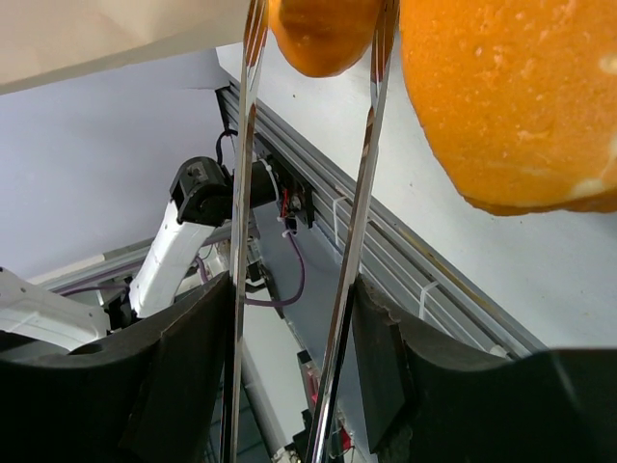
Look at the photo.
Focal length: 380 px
The camera sees the split round roll at [511, 79] at a depth of 8.0 cm.
To line the gripper up with the split round roll at [511, 79], it needs to move 5.0 cm to the right.
